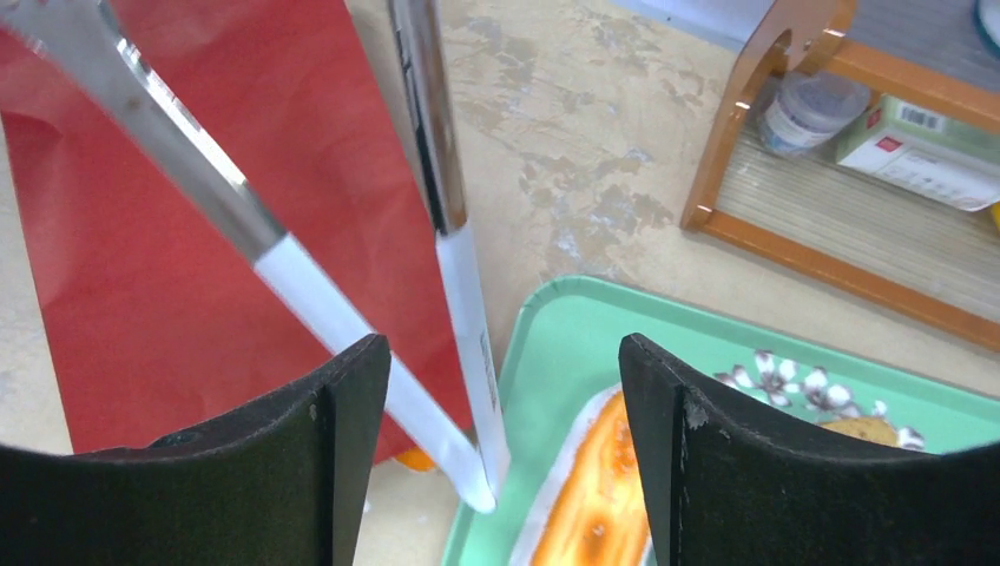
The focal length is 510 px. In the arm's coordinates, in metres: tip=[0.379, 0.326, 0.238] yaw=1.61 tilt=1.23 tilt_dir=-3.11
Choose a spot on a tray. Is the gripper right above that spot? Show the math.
Tray: at (581, 313)
Going straight down, the gripper lands at: (497, 415)
Gap right in the picture ≈ 0.061 m
Gap up in the picture ≈ 0.074 m
Picture right, in the arm's axes = (cos(yaw), sin(yaw)) = (cos(1.61), sin(1.61)) = (-0.039, 0.999)
Picture up, in the arm's axes = (-sin(yaw), cos(yaw)) = (-0.999, -0.039)
Move = gap right × picture right + gap up × picture up = 0.061 × (-0.039, 0.999) + 0.074 × (-0.999, -0.039) = (-0.076, 0.058) m
New position = tip + move = (0.379, 0.326) + (-0.076, 0.058) = (0.303, 0.384) m
Distance to move = √((-0.076)² + 0.058²) = 0.096 m
Lined up (within 0.02 m)? 0.096 ≥ 0.02, so no
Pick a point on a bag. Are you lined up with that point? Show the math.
Bag: at (160, 311)
Going straight down, the gripper lands at: (497, 415)
Gap right in the picture ≈ -0.203 m
Gap up in the picture ≈ 0.053 m
Picture right, in the arm's axes = (cos(yaw), sin(yaw)) = (cos(1.61), sin(1.61)) = (-0.039, 0.999)
Picture up, in the arm's axes = (-sin(yaw), cos(yaw)) = (-0.999, -0.039)
Move = gap right × picture right + gap up × picture up = -0.203 × (-0.039, 0.999) + 0.053 × (-0.999, -0.039) = (-0.045, -0.205) m
New position = tip + move = (0.379, 0.326) + (-0.045, -0.205) = (0.334, 0.121) m
Distance to move = √((-0.045)² + (-0.205)²) = 0.210 m
Lined up (within 0.02 m)? 0.210 ≥ 0.02, so no
